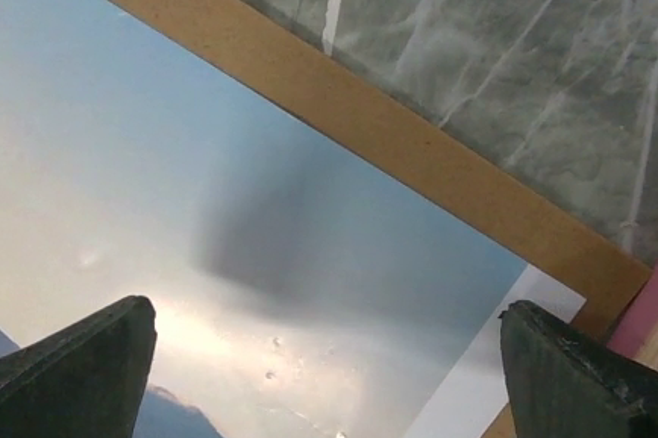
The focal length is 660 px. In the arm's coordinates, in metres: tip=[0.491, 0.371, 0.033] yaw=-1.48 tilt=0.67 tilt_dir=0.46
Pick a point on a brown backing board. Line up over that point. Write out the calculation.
Brown backing board: at (303, 75)
Spot straight below the gripper: (348, 289)
Offset right in the picture ≈ -0.009 m
Offset up in the picture ≈ 0.052 m
Picture right, in the arm's axes = (cos(yaw), sin(yaw)) = (cos(-1.48), sin(-1.48)) = (0.091, -0.996)
Picture up, in the arm's axes = (-sin(yaw), cos(yaw)) = (0.996, 0.091)
Move = offset right · picture right + offset up · picture up = -0.009 · (0.091, -0.996) + 0.052 · (0.996, 0.091) = (0.051, 0.014) m
Target = tip + move = (0.491, 0.371) + (0.051, 0.014) = (0.542, 0.385) m
Distance to move = √(0.051² + 0.014²) = 0.053 m
Lined up to begin with (within 0.02 m)? 0.053 ≥ 0.02, so no
